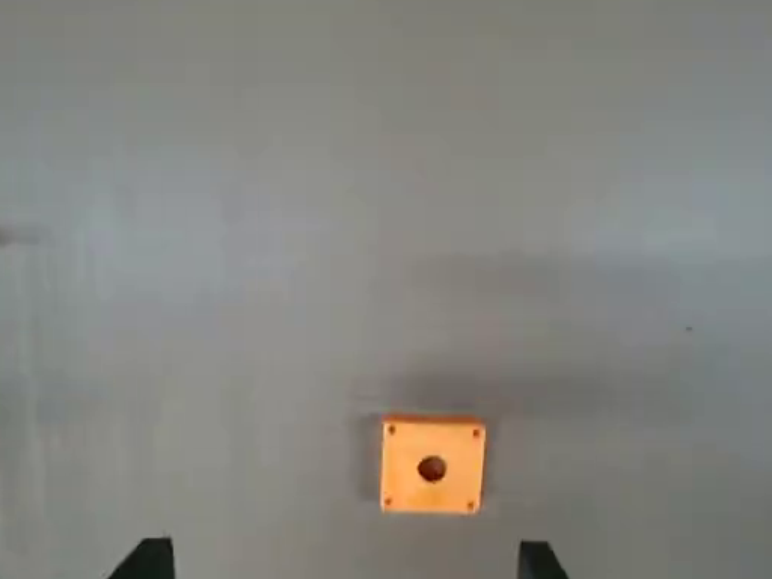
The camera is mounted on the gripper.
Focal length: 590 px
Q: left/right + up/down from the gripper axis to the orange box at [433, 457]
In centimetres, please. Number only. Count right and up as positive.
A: (4.4, -6.4)
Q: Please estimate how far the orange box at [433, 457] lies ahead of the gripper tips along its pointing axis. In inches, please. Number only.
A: 11.7
